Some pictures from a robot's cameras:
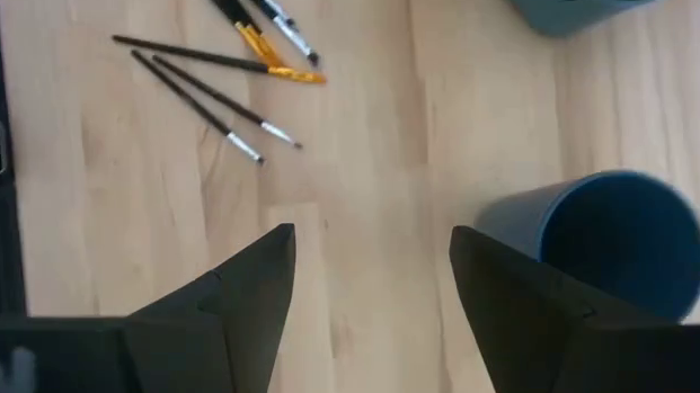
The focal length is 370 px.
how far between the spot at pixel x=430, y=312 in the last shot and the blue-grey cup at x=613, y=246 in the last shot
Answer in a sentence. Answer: The real-world distance between the spot at pixel x=430, y=312 in the last shot and the blue-grey cup at x=613, y=246 in the last shot is approximately 14 cm.
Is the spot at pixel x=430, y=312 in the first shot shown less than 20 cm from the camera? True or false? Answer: false
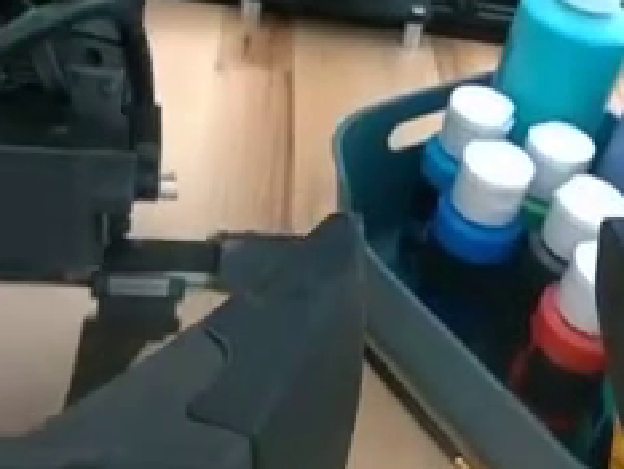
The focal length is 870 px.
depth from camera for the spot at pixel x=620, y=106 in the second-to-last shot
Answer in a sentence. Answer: The distance from the camera to the spot at pixel x=620, y=106 in the second-to-last shot is 30 cm.
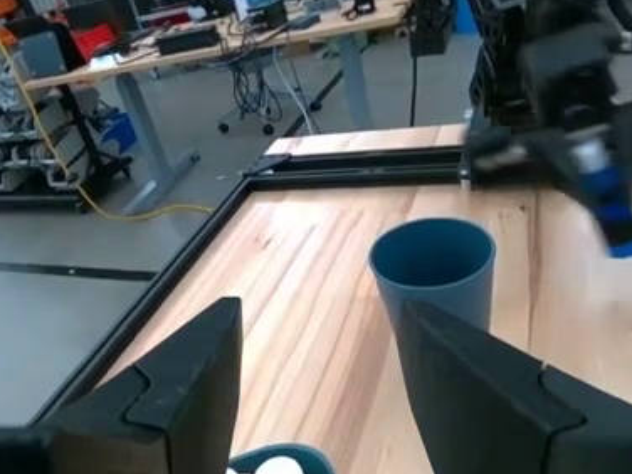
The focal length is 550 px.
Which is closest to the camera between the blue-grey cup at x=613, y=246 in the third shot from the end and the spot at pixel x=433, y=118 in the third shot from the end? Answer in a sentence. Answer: In the depth comparison of the blue-grey cup at x=613, y=246 in the third shot from the end and the spot at pixel x=433, y=118 in the third shot from the end, the closer one is the blue-grey cup at x=613, y=246 in the third shot from the end.
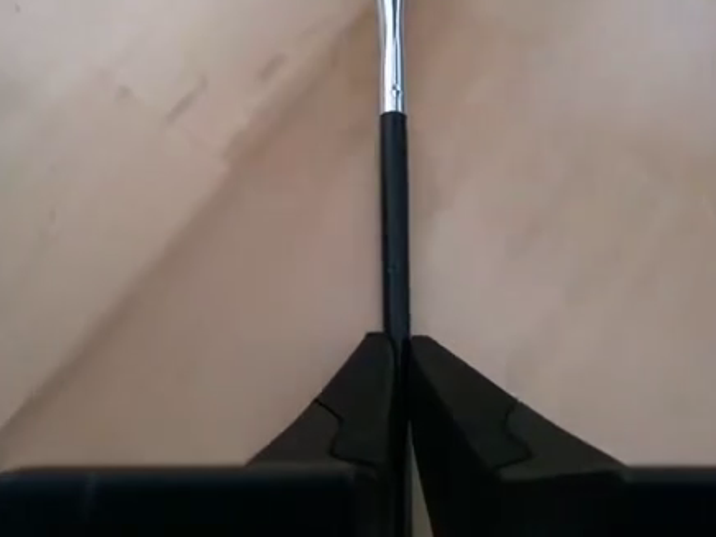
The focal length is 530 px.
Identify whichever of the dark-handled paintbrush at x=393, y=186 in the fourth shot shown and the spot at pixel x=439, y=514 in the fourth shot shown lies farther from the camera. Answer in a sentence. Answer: Of the dark-handled paintbrush at x=393, y=186 in the fourth shot shown and the spot at pixel x=439, y=514 in the fourth shot shown, the one farther from the camera is the dark-handled paintbrush at x=393, y=186 in the fourth shot shown.
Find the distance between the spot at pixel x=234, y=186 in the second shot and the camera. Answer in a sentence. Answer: The z-distance from the camera to the spot at pixel x=234, y=186 in the second shot is 43 cm.
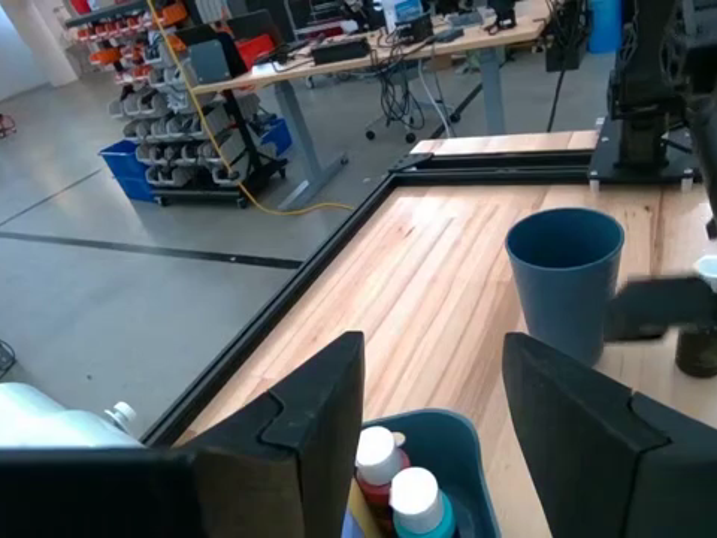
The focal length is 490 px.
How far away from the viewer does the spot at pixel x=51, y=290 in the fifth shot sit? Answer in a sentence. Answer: The range from the camera to the spot at pixel x=51, y=290 in the fifth shot is 310 cm.
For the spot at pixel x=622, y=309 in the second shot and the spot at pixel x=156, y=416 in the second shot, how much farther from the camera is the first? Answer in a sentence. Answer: Seen from the camera, the spot at pixel x=622, y=309 in the second shot lies further off than the spot at pixel x=156, y=416 in the second shot by about 3 cm.
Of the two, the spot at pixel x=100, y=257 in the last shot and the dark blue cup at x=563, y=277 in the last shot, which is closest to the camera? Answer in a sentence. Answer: The nearer to the camera, of the spot at pixel x=100, y=257 in the last shot and the dark blue cup at x=563, y=277 in the last shot, is the dark blue cup at x=563, y=277 in the last shot.
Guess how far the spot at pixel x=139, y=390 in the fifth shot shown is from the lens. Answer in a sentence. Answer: The picture puts the spot at pixel x=139, y=390 in the fifth shot shown at a depth of 206 cm.
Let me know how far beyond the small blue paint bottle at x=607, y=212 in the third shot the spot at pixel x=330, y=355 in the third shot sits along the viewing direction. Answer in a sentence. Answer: The depth of the spot at pixel x=330, y=355 in the third shot exceeds that of the small blue paint bottle at x=607, y=212 in the third shot by 8 cm.
